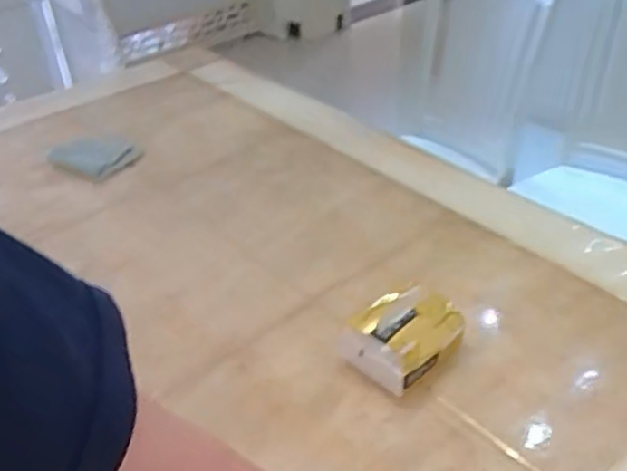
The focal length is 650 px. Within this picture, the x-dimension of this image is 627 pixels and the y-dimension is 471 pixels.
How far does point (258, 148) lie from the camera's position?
1.35 metres

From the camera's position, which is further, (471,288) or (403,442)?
(471,288)

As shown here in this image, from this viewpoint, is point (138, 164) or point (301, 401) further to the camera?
point (138, 164)

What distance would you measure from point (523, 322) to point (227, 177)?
2.000ft

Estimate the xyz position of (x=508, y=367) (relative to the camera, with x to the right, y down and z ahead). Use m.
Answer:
(0.240, 0.162, 0.797)

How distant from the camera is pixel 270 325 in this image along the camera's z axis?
88.6cm

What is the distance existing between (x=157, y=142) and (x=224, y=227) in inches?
14.83

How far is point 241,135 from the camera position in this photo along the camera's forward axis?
54.52 inches

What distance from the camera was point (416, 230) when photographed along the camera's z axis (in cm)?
102.0

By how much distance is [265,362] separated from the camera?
2.638ft

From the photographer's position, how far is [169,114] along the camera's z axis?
148.3 cm

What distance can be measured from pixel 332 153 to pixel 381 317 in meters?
0.56

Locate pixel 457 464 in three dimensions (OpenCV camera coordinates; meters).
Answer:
(0.149, 0.238, 0.674)

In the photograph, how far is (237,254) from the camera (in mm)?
1002

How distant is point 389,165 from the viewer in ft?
4.24

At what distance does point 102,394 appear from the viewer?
0.28 m

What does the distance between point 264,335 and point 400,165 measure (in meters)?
0.56

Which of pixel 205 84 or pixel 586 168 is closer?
pixel 205 84

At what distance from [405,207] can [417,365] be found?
41.2cm

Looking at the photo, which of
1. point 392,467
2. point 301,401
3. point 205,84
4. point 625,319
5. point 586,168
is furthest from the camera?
point 586,168

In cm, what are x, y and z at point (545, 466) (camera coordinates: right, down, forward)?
(23.6, 23.6, 66.1)

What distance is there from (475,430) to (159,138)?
3.025 ft

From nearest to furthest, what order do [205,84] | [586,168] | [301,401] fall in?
[301,401], [205,84], [586,168]
